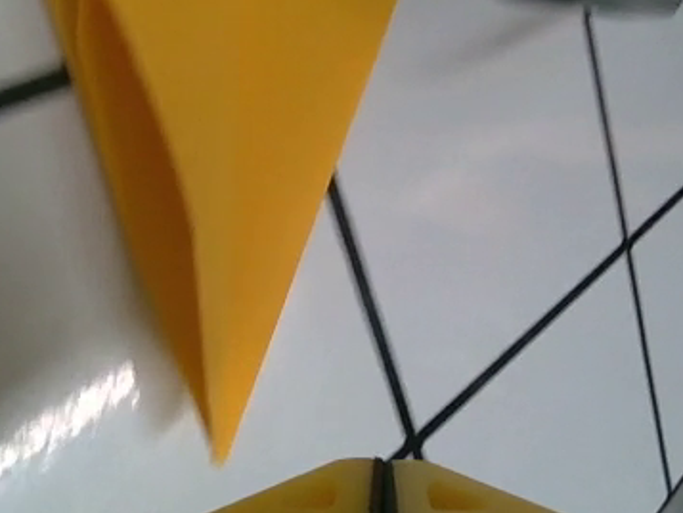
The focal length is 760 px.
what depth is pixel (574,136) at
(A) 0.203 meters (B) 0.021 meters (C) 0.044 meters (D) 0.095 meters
A
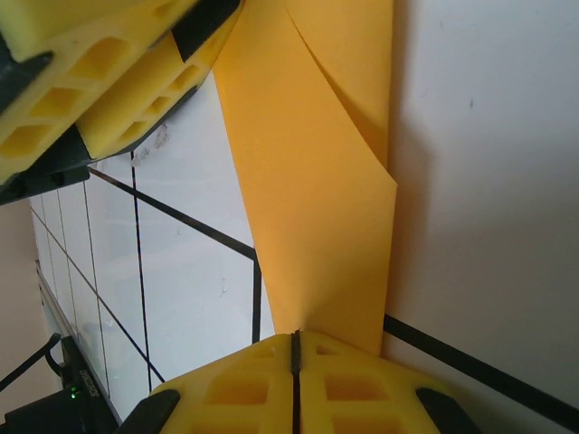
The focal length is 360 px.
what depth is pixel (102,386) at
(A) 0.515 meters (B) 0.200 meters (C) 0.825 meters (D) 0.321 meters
D
